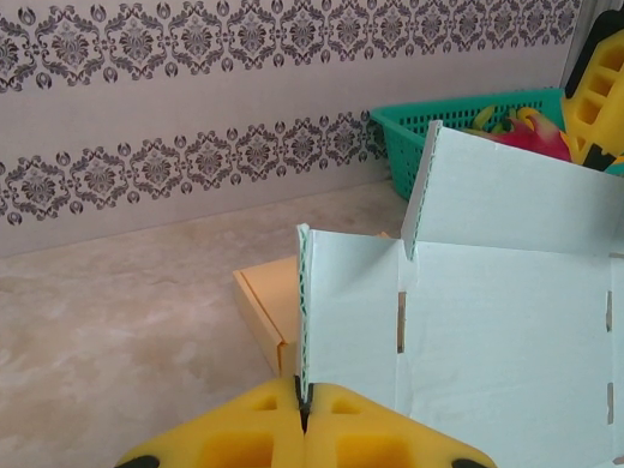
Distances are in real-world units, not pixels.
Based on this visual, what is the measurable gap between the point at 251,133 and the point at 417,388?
0.439 meters

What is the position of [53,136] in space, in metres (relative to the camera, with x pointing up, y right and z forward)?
(0.097, -0.256, 0.460)

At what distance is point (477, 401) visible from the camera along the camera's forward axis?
0.584 ft

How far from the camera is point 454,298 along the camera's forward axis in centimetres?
17.2

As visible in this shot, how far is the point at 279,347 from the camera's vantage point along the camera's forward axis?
1.075 ft

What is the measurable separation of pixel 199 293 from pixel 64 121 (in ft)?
0.713

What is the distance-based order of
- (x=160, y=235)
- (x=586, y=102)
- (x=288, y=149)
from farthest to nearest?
(x=288, y=149) > (x=160, y=235) > (x=586, y=102)

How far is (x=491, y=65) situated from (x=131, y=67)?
1.582 ft

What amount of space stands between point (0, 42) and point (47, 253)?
211 mm

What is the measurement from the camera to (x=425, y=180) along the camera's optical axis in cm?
15.5

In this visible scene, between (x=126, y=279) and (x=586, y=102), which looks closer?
(x=586, y=102)

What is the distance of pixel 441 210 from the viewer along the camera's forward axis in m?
0.162

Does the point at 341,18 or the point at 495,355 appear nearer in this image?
the point at 495,355

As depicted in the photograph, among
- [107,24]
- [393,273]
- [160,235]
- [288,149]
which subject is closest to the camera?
[393,273]

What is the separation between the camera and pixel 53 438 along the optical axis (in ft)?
0.998

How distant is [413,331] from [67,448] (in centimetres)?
26.0

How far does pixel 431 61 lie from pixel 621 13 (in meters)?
0.440

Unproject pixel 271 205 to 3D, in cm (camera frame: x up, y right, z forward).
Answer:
(3.6, -5.1, 60.1)

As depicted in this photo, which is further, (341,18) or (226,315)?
(341,18)

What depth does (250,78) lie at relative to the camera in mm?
522

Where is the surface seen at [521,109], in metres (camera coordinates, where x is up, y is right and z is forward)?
(0.172, 0.290, 0.658)

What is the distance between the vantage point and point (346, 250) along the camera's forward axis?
0.136 meters

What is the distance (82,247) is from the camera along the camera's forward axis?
50.8cm
